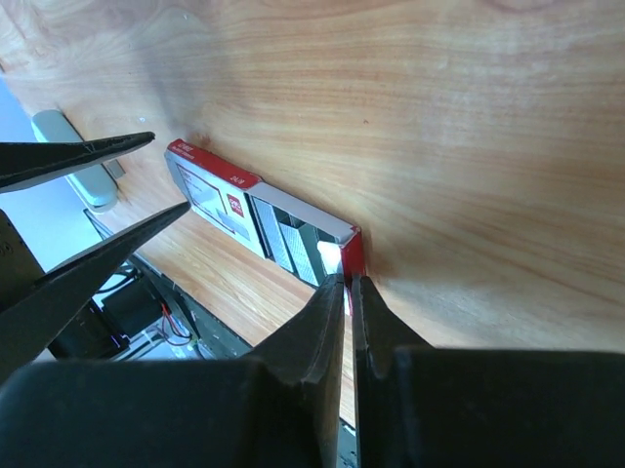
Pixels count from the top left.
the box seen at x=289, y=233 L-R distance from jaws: Left by 1.6 cm
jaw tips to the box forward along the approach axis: 1.9 cm
